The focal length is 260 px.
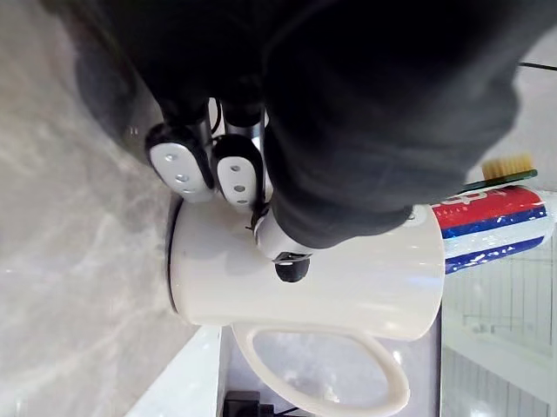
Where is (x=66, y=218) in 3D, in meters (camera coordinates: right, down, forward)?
(-0.067, 0.000, 0.079)

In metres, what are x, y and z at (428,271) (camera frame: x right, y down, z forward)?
(0.076, 0.029, 0.141)

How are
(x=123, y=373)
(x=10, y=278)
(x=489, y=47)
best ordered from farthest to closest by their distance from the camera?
(x=123, y=373) → (x=10, y=278) → (x=489, y=47)

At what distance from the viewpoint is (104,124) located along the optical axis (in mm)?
89

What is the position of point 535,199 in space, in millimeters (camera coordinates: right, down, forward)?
(159, -11, 166)

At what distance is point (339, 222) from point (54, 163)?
0.280 ft

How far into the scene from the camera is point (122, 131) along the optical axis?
9.9 cm

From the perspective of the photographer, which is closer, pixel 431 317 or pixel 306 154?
pixel 306 154

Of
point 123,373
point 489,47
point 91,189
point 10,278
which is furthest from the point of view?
point 123,373

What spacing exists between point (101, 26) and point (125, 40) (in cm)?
2.7

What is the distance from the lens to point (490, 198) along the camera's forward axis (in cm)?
16.9

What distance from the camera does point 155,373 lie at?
149mm

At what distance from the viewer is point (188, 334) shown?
0.193m

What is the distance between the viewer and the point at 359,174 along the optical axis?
0.068 m

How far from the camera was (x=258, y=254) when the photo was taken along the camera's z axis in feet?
0.470

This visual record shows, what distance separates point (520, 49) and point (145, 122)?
0.123m

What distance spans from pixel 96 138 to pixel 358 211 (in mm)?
90

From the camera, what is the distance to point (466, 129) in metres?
0.056

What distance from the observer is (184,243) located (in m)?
0.147

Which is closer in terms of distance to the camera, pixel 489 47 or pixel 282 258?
pixel 489 47

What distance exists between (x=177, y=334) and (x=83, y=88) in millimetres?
150

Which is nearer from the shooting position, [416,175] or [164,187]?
[416,175]

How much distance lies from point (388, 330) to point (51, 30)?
0.185 metres
